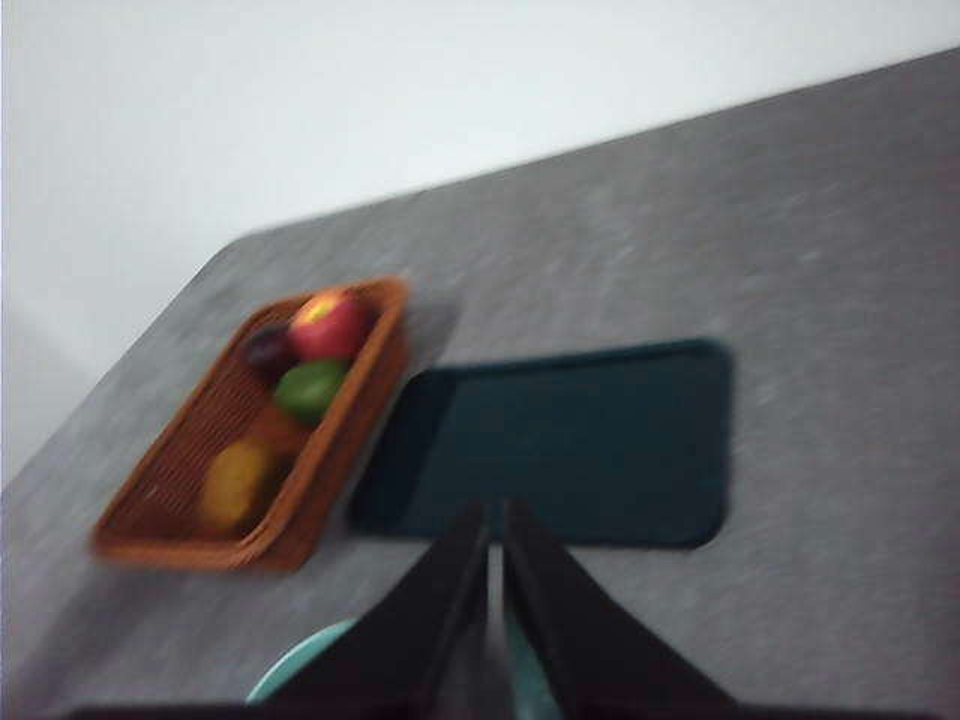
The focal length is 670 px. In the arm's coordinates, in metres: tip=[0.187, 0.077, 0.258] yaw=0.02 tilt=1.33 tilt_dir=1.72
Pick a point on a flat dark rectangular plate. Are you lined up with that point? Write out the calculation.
Flat dark rectangular plate: at (555, 441)
Where the gripper would land, going straight down: below the image
Offset right in the image ≈ -0.062 m
Offset up in the image ≈ 0.257 m
Image right, in the arm's axes = (cos(yaw), sin(yaw)) = (cos(0.02), sin(0.02)) = (1.000, 0.020)
Image up, in the arm's axes = (-sin(yaw), cos(yaw)) = (-0.020, 1.000)
Move = offset right · image right + offset up · image up = -0.062 · (1.000, 0.020) + 0.257 · (-0.020, 1.000) = (-0.067, 0.256) m
Target = tip + move = (0.187, 0.077) + (-0.067, 0.256) = (0.120, 0.333) m
Distance to move = √((-0.067)² + 0.256²) = 0.265 m
Lined up (within 0.02 m)? 0.265 ≥ 0.02, so no
